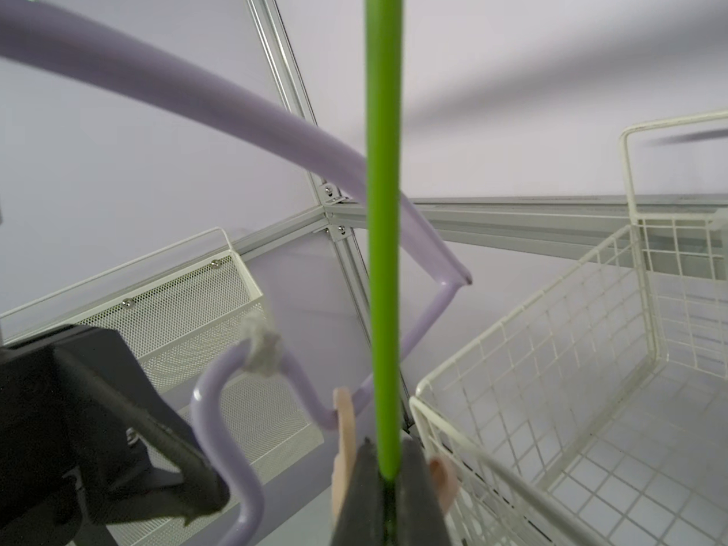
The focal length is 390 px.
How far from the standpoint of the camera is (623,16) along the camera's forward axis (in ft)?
0.580

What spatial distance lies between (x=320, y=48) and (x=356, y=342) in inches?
17.50

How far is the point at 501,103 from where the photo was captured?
0.869 ft

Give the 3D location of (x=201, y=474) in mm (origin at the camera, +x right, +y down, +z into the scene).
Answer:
(-46, 54, 120)

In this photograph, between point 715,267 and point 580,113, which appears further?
point 580,113

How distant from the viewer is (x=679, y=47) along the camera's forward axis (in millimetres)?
163

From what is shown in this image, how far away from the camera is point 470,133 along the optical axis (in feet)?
1.000

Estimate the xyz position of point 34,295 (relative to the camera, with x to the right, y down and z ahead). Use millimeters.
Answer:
(-399, 23, 499)

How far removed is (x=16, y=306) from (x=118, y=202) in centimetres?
15.9

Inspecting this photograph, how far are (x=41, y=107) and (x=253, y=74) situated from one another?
0.254 meters

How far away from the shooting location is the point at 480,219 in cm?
31.2

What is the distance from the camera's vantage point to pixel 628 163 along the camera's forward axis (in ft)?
0.641

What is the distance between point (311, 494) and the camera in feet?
2.193

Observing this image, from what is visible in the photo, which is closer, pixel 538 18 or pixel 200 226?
pixel 538 18

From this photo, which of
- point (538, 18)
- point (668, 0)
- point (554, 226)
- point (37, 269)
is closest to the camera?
point (668, 0)

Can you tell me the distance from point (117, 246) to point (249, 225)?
0.167 m

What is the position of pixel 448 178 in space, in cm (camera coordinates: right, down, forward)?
(8.0, -8.4, 35.5)

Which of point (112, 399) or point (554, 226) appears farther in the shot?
point (554, 226)

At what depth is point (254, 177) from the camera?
23.00 inches

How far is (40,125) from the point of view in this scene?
0.474 meters

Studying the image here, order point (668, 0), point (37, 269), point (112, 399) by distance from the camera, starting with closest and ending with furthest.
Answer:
1. point (112, 399)
2. point (668, 0)
3. point (37, 269)

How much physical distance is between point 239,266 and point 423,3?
36.8 centimetres

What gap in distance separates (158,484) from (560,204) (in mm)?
253
